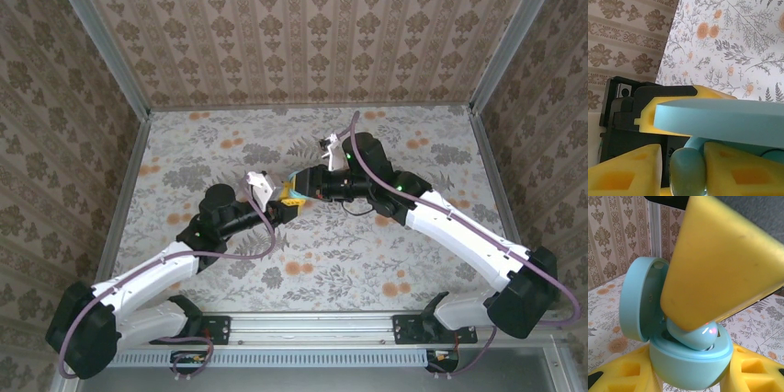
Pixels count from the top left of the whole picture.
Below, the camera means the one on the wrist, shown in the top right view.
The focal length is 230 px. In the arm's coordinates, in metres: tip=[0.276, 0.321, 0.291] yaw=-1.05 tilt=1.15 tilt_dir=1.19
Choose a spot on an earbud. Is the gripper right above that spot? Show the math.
Earbud: pixel (688, 175)
Going straight down, the gripper lands at: (683, 154)
Error right in the image ~ 0.011 m
Error up in the image ~ -0.006 m
Image right, in the arm's axes = (cos(yaw), sin(yaw)) = (cos(-1.05), sin(-1.05)) = (0.498, -0.867)
Image up, in the arm's axes = (-sin(yaw), cos(yaw)) = (0.867, 0.498)
Move = error right * image right + error up * image up = 0.011 * (0.498, -0.867) + (-0.006) * (0.867, 0.498) = (0.000, -0.013) m
Goal = tip + move = (0.276, 0.321) + (0.000, -0.013) = (0.276, 0.308) m
Distance to move = sqrt(0.000**2 + (-0.013)**2) = 0.013 m
Lined up (within 0.02 m)? 0.013 < 0.02, so yes
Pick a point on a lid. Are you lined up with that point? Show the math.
Lid: pixel (743, 122)
Going straight down, the gripper lands at: (683, 154)
Error right in the image ~ 0.041 m
Error up in the image ~ 0.007 m
Image right, in the arm's axes = (cos(yaw), sin(yaw)) = (cos(-1.05), sin(-1.05)) = (0.498, -0.867)
Image up, in the arm's axes = (-sin(yaw), cos(yaw)) = (0.867, 0.498)
Move = error right * image right + error up * image up = 0.041 * (0.498, -0.867) + 0.007 * (0.867, 0.498) = (0.026, -0.032) m
Goal = tip + move = (0.276, 0.321) + (0.026, -0.032) = (0.302, 0.289) m
Distance to move = sqrt(0.026**2 + (-0.032)**2) = 0.041 m
Lined up (within 0.02 m)? 0.041 >= 0.02, so no
